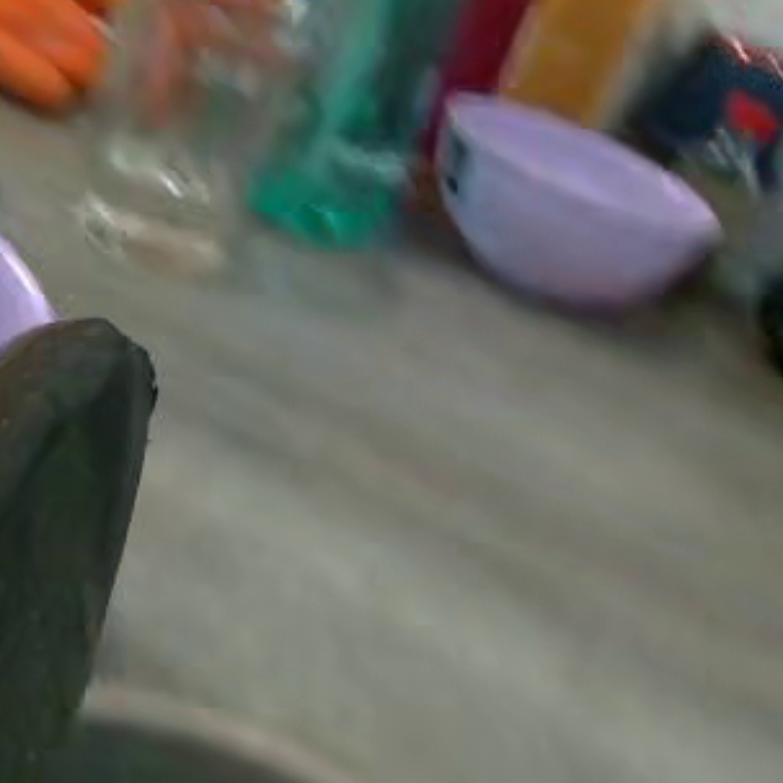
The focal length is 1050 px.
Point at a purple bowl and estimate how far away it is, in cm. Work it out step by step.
Location: (572, 218)
Endpoints: (437, 163), (694, 264)
Apparent size = √((694 − 437)² + (264 − 163)²) = 276 px
Real size ≈ 12.7 cm
Depth = focal length × real size ÷ apparent size = 1050 × 12.7 ÷ 276 = 48.3 cm
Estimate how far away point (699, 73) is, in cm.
57.0
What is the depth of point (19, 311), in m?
0.201
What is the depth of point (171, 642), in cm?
22.3
